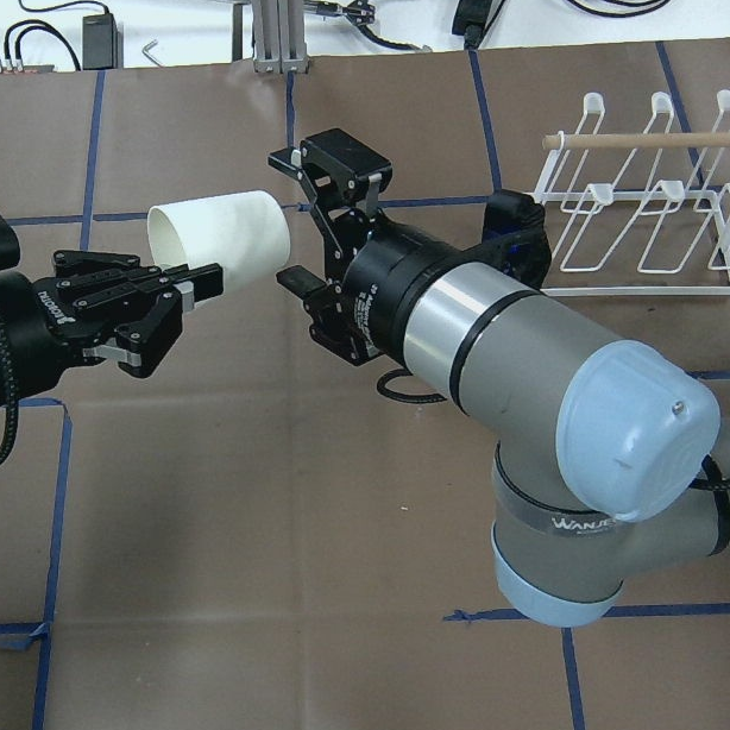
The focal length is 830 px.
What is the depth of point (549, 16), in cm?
119.4
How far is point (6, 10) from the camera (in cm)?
126.4
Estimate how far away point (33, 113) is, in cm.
106.6
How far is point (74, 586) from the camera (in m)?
0.811
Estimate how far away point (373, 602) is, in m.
0.789
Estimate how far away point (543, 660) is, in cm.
76.0
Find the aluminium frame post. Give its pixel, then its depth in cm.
(278, 42), 102.7 cm
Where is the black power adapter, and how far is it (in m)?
(100, 36), 1.216 m
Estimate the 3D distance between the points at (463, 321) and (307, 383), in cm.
46.3
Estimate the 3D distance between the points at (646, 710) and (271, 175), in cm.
69.3
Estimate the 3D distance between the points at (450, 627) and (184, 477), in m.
0.299
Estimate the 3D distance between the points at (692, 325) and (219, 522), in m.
0.547
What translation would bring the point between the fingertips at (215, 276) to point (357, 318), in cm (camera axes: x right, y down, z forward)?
8.9, 3.5, -6.6
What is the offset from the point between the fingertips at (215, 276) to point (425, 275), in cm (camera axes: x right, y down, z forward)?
12.5, 1.3, -9.1
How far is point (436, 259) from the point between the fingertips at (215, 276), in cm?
16.2
